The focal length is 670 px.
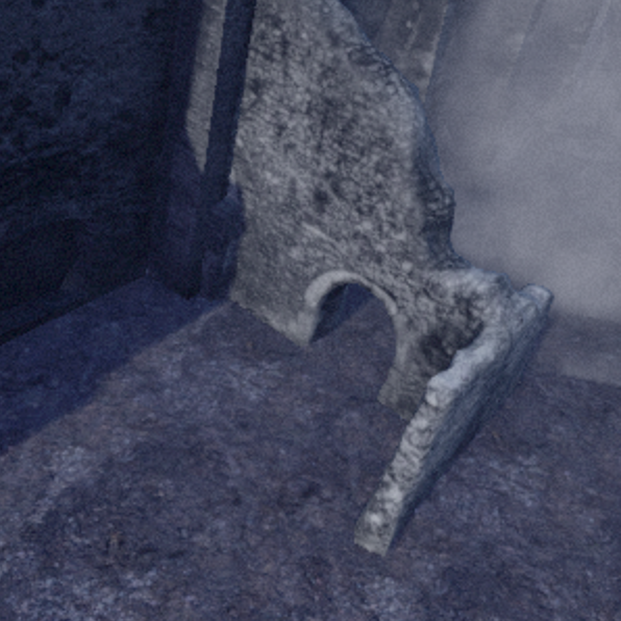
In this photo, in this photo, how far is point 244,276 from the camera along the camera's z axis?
9514 mm

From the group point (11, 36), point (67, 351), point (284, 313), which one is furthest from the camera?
point (284, 313)

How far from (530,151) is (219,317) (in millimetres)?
13199

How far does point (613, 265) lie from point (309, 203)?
803cm

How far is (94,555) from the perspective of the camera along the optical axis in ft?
20.2

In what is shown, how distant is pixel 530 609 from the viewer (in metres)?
6.67

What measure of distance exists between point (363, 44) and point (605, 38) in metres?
15.3

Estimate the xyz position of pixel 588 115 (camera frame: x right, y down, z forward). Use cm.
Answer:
(866, -618, 2052)

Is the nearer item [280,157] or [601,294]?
[280,157]

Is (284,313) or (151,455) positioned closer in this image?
(151,455)

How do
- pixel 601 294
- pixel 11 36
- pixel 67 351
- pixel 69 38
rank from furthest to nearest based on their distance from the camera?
pixel 601 294
pixel 67 351
pixel 69 38
pixel 11 36

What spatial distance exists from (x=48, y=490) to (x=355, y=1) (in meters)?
7.70

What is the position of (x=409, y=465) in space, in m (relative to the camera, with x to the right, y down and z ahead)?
(0.92, 1.40, 6.48)

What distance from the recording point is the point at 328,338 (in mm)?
9536

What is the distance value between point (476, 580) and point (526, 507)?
4.18 feet

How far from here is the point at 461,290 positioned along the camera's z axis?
24.8 ft

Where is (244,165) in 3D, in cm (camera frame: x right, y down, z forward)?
(-89, -199, 877)

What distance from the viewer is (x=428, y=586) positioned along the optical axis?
21.8ft

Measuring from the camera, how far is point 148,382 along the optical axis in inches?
318

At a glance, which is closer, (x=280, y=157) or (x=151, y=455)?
(x=151, y=455)

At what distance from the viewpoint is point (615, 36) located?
62.9 ft

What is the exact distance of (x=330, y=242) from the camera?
27.3 ft

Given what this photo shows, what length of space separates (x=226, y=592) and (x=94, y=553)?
122 centimetres
